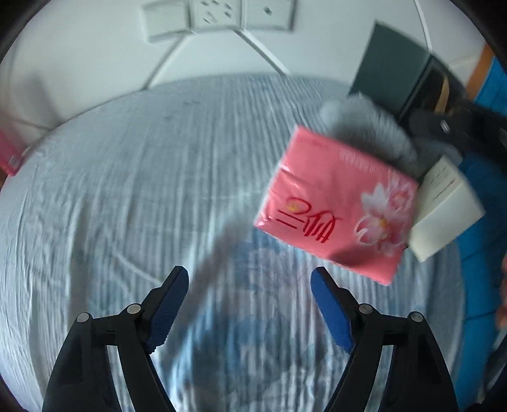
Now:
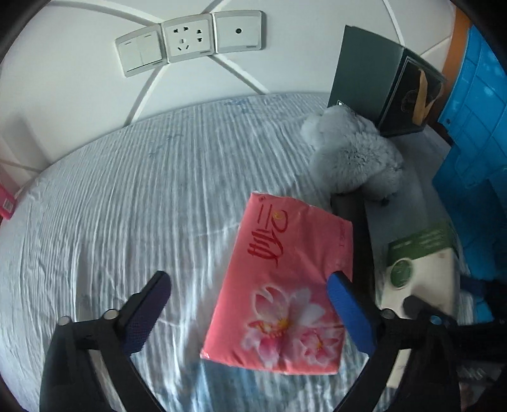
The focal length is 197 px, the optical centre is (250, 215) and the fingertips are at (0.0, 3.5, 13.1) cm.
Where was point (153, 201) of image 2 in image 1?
[161, 161]
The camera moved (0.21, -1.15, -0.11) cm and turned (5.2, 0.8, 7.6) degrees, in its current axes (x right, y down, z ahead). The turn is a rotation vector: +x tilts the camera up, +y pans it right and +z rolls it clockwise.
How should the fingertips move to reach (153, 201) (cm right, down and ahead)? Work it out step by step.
Match in image 1: (161, 161)
Lens distortion: too large to triangulate
Depth ≈ 19.6 cm
Right of the camera ≈ -10.6 cm
Down from the camera ≈ -1.6 cm
From the fingertips = (right, down, depth) - fingertips = (-10.6, -1.6, 19.6) - (0.0, 3.5, 13.1) = (-10.6, -5.1, 6.5) cm
Would the fingertips close on that exact spot? no
